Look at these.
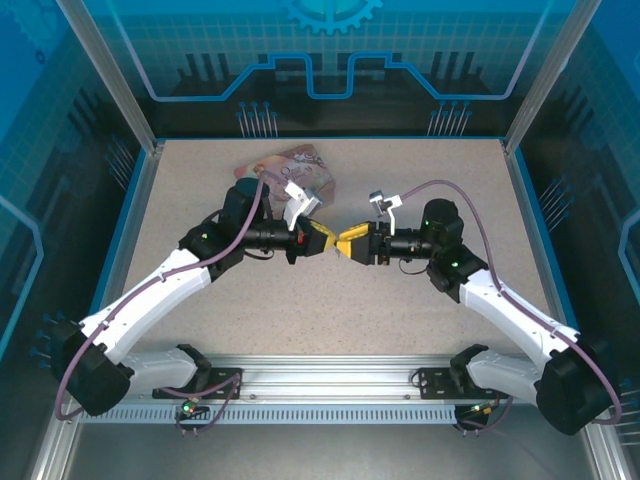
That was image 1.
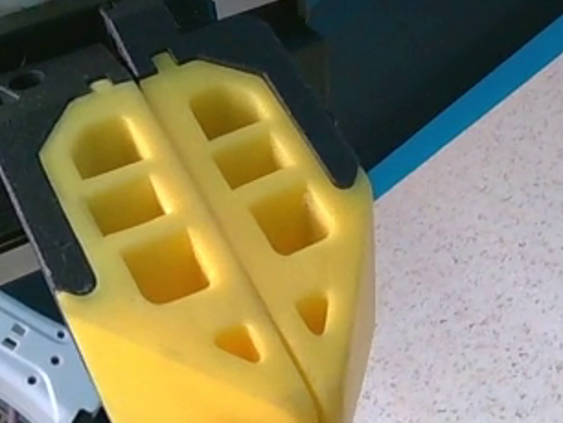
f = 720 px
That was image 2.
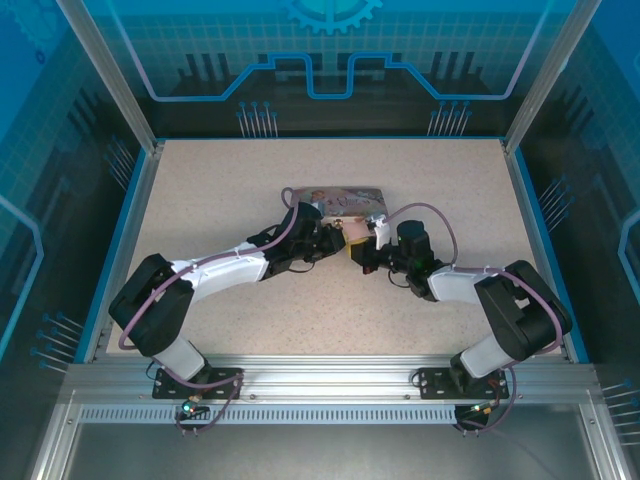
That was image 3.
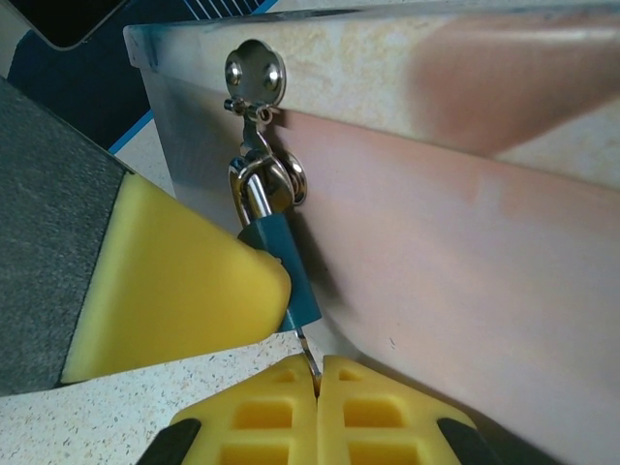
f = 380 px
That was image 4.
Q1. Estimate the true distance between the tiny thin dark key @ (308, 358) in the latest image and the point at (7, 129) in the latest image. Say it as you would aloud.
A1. Seven centimetres.

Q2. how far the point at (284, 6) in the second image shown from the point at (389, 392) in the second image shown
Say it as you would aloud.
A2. Forty centimetres.

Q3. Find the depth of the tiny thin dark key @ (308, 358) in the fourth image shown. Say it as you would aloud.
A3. Nine centimetres.

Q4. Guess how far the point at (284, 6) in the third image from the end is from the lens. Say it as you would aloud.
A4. Sixteen centimetres.

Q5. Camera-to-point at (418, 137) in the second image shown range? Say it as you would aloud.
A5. Seventy-six centimetres.

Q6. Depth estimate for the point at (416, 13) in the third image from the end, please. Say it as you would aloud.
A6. Seventy-three centimetres.

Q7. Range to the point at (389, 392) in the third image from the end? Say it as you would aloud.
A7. Fifty-two centimetres.

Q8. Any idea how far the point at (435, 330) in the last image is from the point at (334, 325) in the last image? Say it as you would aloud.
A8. Three centimetres.

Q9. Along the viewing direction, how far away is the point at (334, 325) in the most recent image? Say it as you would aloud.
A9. Nine centimetres.

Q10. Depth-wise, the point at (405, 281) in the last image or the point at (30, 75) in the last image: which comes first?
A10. The point at (405, 281) in the last image.

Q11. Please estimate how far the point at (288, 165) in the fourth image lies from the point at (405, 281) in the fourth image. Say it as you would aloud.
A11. Four centimetres.

